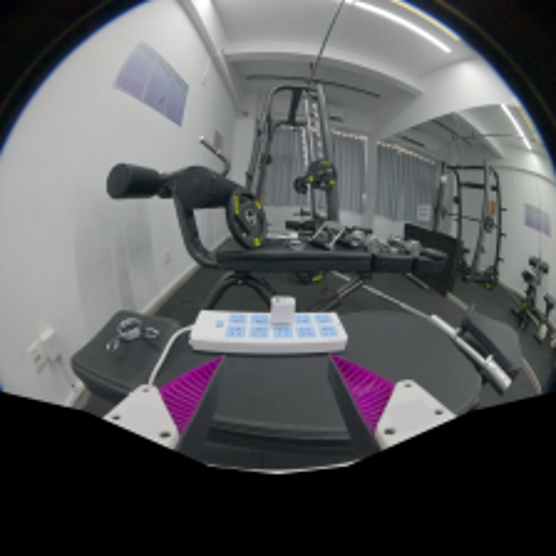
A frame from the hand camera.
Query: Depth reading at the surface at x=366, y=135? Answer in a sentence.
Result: The camera depth at the surface at x=366, y=135 is 3.7 m.
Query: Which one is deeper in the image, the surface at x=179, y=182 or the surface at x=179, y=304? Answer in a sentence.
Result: Between the surface at x=179, y=182 and the surface at x=179, y=304, the one that lies farther from the camera is the surface at x=179, y=304.
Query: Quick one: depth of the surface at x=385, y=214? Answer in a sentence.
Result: Along the camera's viewing axis, the surface at x=385, y=214 is 4.5 m out.
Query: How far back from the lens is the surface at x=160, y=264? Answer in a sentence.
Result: Seen from the camera, the surface at x=160, y=264 lies at a depth of 1.5 m.
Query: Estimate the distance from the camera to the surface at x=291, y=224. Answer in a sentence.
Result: The surface at x=291, y=224 is at a depth of 2.8 m.
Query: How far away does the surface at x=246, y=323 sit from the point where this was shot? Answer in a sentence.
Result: In camera coordinates, the surface at x=246, y=323 has a depth of 0.4 m.
